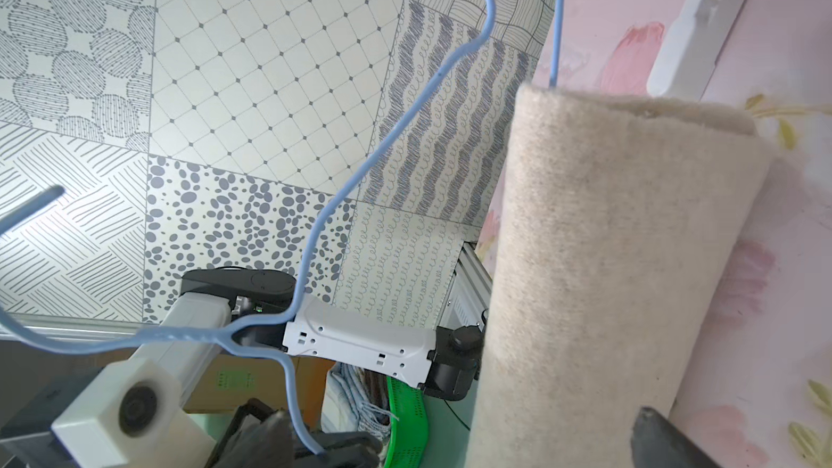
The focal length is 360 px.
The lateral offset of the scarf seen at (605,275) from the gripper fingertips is 7 cm right.
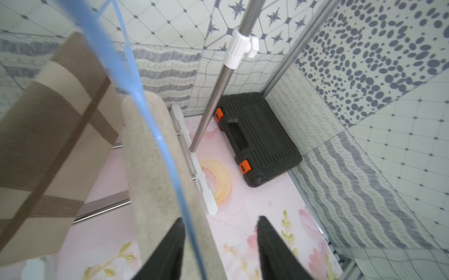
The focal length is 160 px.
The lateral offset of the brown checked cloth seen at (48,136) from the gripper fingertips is 23 cm left.
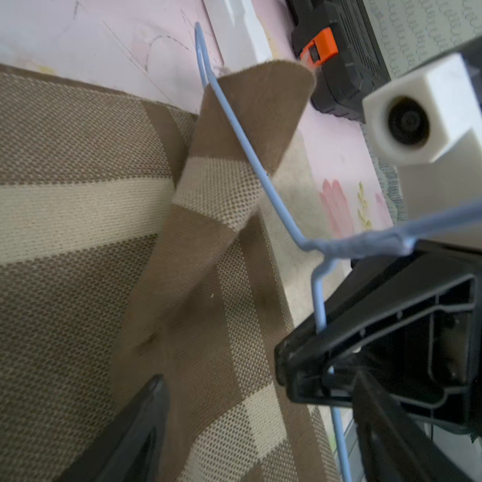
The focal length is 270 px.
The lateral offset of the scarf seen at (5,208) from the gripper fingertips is 11 cm left.
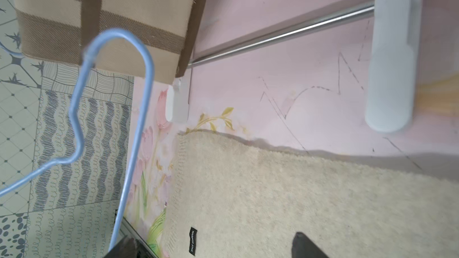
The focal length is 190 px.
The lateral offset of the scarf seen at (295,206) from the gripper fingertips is 11 cm right.
